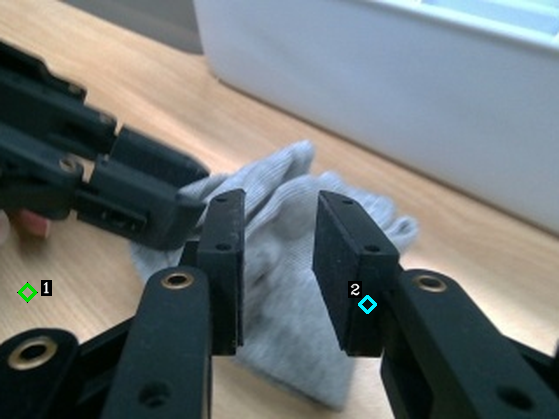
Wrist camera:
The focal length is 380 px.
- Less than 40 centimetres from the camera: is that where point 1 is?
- yes
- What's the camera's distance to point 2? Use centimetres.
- 7.5 centimetres
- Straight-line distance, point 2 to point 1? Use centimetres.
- 14.8 centimetres
